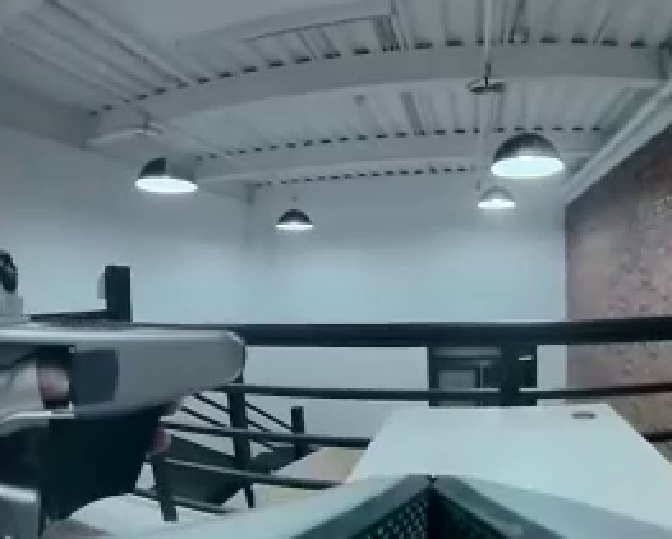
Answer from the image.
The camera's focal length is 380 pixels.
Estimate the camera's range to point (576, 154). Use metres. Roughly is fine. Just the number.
4.20
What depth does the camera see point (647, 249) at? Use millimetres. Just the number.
2846
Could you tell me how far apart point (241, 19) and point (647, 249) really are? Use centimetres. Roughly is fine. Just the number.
377
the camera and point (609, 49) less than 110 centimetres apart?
nope
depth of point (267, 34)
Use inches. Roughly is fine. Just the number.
89
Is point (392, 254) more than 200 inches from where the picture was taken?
yep
